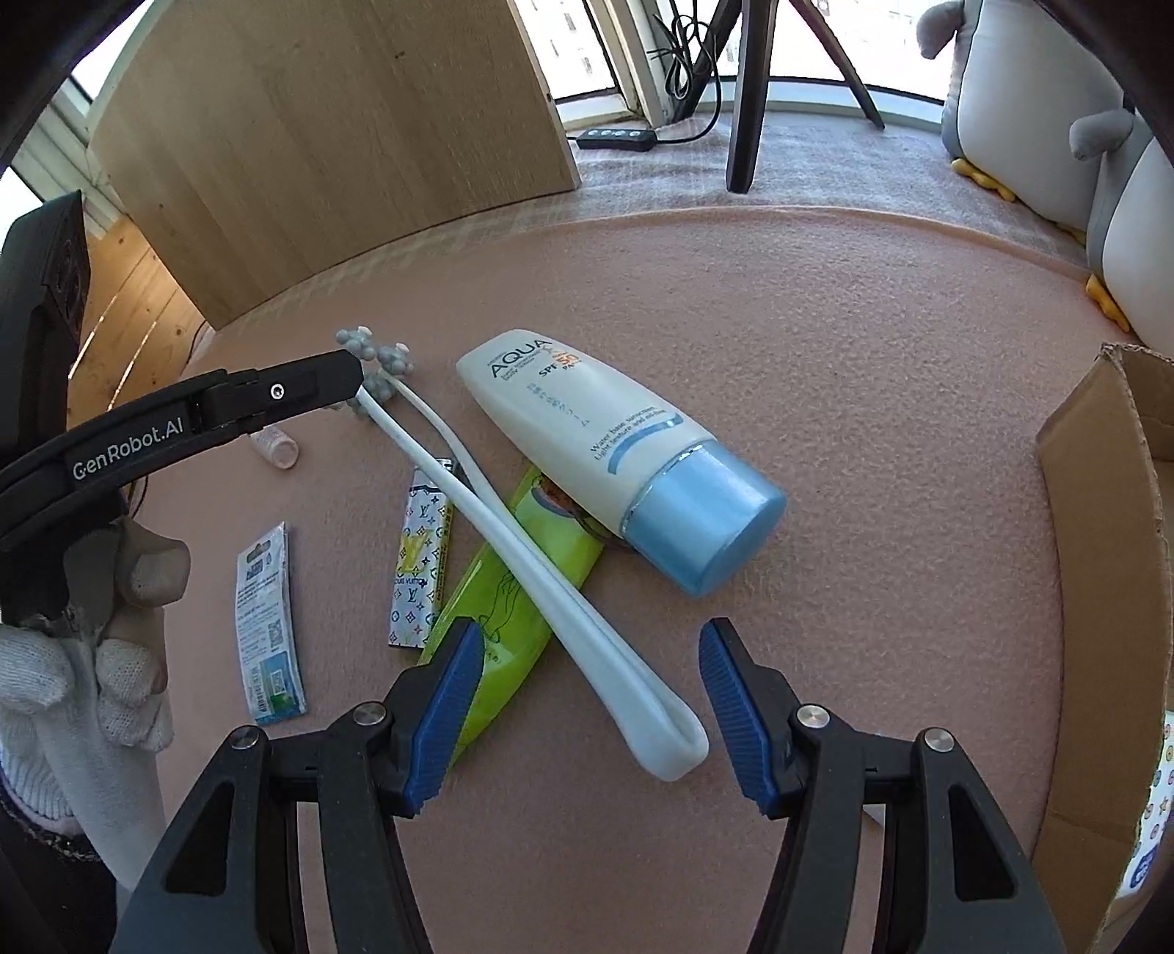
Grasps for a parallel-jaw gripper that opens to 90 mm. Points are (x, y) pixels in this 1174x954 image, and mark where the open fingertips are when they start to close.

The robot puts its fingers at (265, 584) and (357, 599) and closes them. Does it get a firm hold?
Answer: No

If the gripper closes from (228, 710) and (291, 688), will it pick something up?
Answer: No

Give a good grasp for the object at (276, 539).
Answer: [[236, 641], [305, 603]]

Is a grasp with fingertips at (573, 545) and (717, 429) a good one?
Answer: Yes

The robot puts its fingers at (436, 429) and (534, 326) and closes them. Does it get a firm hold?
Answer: No

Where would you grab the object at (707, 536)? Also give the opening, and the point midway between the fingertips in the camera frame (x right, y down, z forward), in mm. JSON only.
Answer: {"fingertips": [[533, 508], [655, 382]], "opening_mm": 66, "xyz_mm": [2, -24, 165]}

